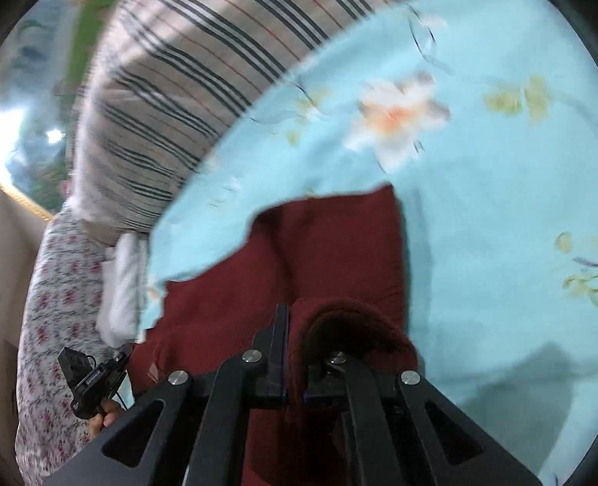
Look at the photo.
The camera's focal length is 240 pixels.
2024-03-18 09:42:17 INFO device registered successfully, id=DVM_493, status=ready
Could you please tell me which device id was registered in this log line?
The registered device id is DVM_493.

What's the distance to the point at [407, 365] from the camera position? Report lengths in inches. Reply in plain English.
It's about 4 inches away.

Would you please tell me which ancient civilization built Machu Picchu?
Machu Picchu was built by the Inca civilization.

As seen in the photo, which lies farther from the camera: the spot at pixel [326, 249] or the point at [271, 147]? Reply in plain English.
The point at [271, 147], by depth.

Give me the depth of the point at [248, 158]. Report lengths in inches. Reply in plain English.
Estimated at 13 inches.

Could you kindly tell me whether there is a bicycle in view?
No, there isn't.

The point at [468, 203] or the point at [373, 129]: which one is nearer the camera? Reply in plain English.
the point at [468, 203]

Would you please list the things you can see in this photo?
I can see a dark red cloth, a light blue flowered sheet, a striped pillow or cushion, black gripper jaws, a pale bundled item, a patterned fabric, and a hand with a black device.

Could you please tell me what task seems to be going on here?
A dark red piece of fabric seems to be being handled, perhaps folded, on a bed using grippers.

